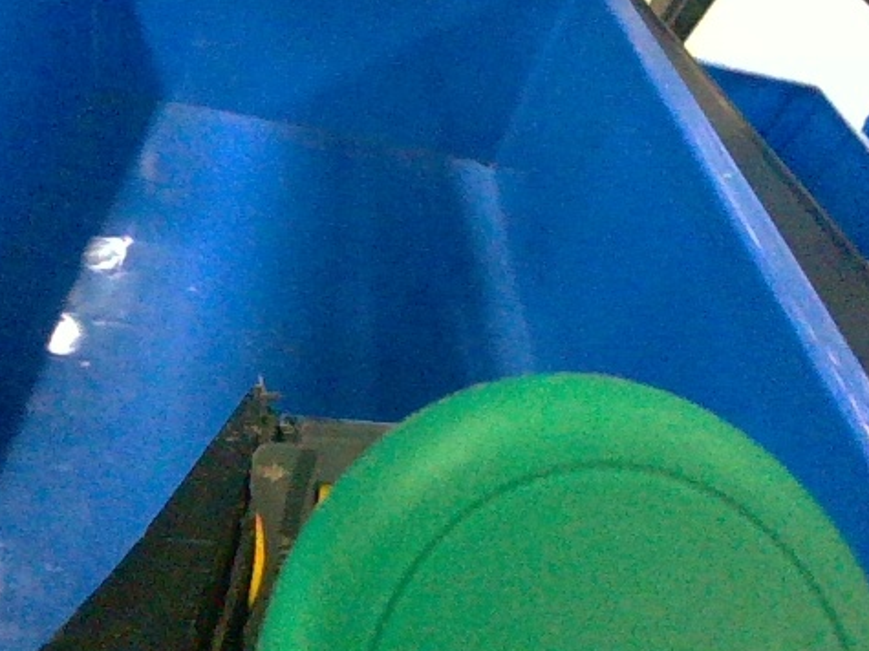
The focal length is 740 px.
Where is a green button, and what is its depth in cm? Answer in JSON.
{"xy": [582, 545], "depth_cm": 6.0}
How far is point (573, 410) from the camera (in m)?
0.064
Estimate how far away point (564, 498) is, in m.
0.061
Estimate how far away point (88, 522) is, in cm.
31.5
